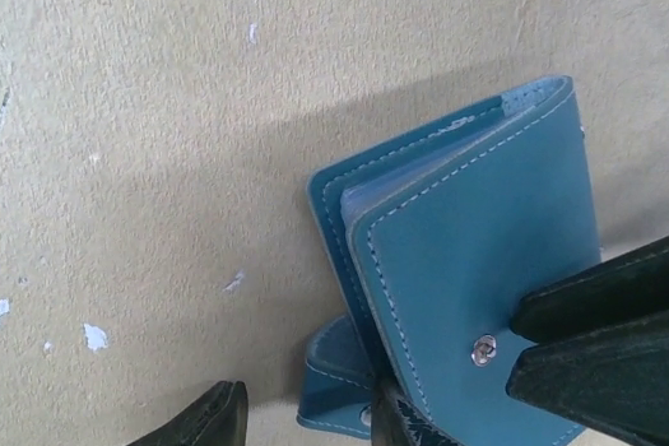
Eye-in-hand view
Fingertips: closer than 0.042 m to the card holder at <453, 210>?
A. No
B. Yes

A.

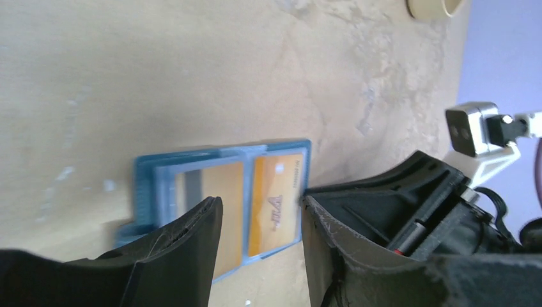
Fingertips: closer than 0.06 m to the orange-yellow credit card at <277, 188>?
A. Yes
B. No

B.

